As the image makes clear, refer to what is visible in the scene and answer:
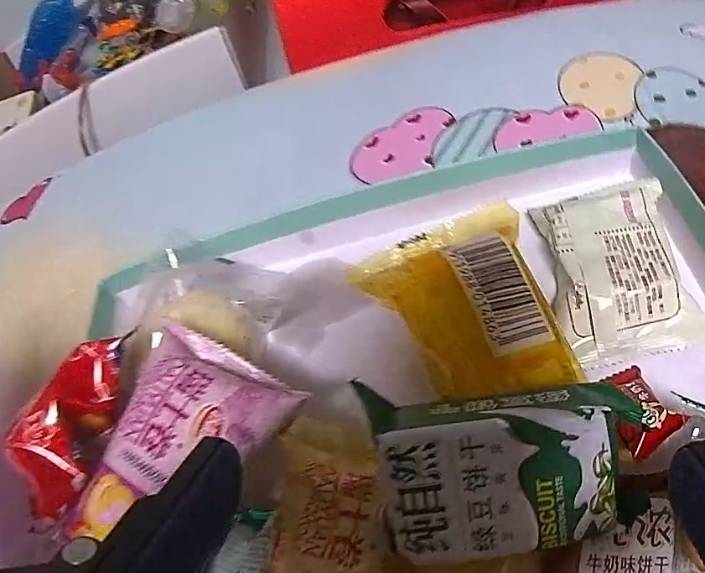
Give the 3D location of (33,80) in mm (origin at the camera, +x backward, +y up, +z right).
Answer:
(-539, 259, -428)

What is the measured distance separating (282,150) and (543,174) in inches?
6.50

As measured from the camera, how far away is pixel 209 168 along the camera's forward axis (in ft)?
1.083

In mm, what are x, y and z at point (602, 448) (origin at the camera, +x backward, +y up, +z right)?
(-117, -42, 63)

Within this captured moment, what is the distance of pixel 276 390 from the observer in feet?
0.578

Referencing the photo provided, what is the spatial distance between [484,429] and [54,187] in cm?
40.1

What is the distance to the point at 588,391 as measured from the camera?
13.1 centimetres

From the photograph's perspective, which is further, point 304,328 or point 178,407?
point 304,328

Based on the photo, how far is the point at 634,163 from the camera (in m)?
0.228

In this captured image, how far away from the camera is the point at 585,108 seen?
10.50 inches

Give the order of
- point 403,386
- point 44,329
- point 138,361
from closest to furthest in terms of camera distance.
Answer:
point 138,361 < point 403,386 < point 44,329

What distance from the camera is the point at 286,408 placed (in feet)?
0.561

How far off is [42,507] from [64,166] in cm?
37.5

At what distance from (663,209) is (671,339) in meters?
0.069

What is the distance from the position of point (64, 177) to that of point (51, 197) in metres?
0.022

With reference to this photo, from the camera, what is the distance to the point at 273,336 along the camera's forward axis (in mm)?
242

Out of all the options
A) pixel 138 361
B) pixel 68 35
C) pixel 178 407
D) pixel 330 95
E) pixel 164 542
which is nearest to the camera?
pixel 164 542

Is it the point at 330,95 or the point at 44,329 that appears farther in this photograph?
the point at 330,95

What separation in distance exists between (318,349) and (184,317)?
0.202ft

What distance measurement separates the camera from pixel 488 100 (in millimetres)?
296

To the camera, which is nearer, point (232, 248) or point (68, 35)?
point (232, 248)

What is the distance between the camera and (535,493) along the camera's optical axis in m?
0.121

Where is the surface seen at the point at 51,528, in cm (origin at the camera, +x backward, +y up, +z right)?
(-14.5, -8.2, -11.0)
